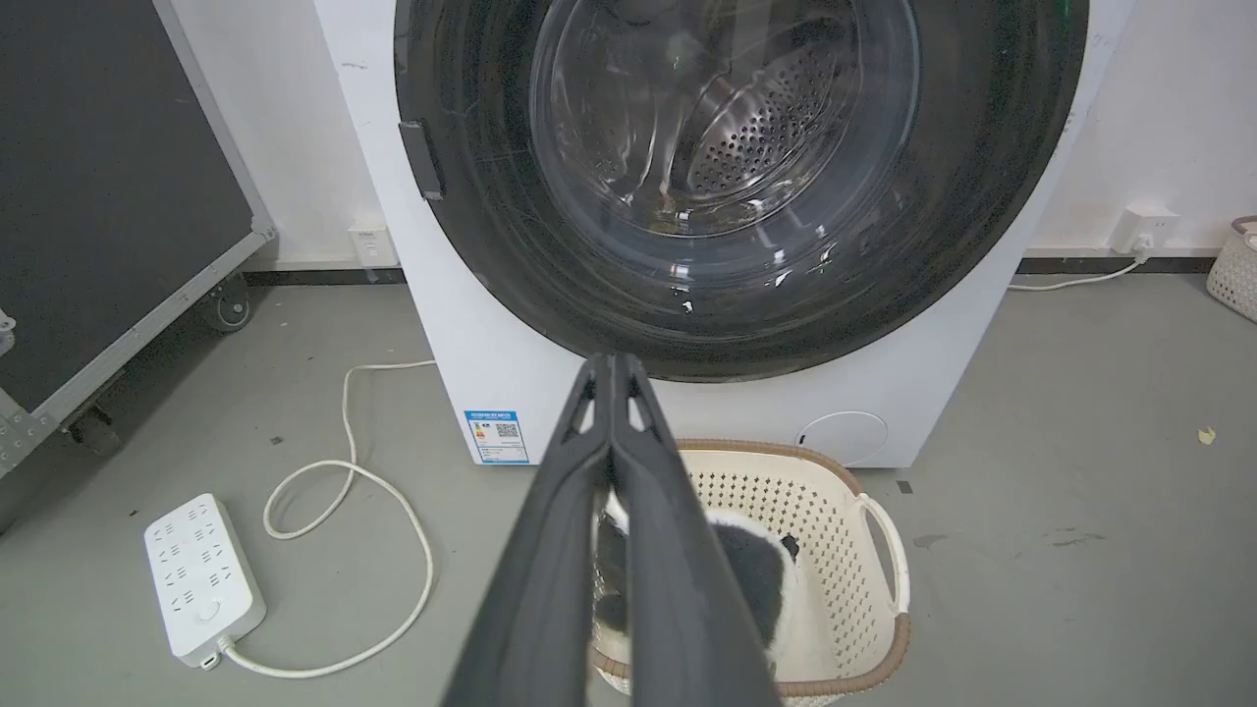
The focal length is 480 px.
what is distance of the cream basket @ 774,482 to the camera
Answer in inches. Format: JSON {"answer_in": 21.5}
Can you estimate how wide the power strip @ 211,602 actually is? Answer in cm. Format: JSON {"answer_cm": 10.6}
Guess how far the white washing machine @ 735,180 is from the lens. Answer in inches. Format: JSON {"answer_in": 17.7}
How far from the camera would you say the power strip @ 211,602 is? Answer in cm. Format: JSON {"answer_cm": 54.9}
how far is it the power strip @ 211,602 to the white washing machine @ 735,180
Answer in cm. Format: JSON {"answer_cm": 75.5}
